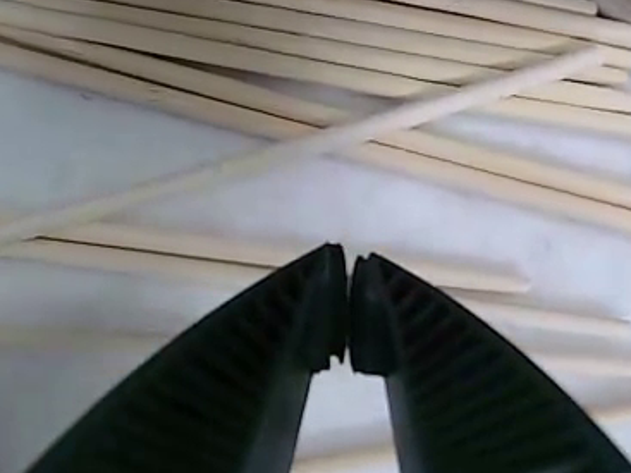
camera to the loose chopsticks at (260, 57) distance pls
about 18.7 cm

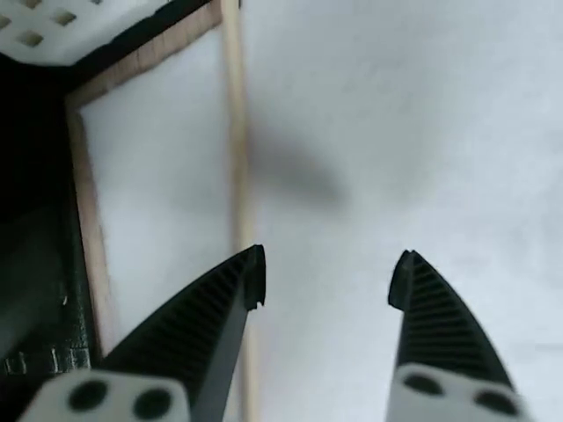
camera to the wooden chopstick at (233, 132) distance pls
about 13.8 cm

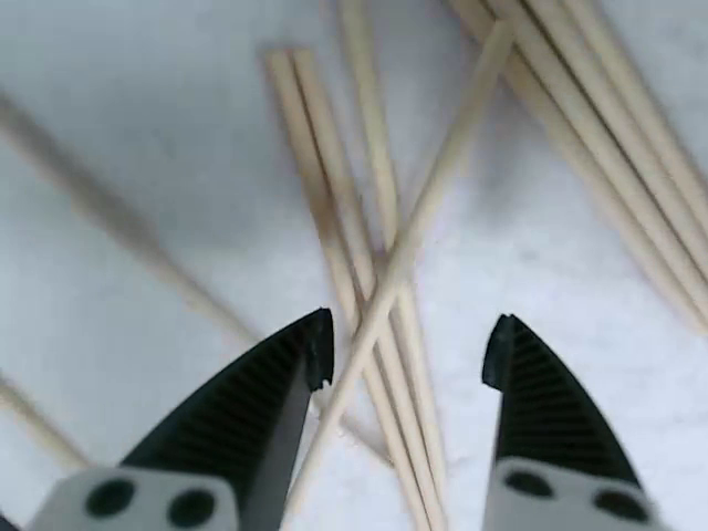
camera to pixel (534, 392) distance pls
about 9.8 cm

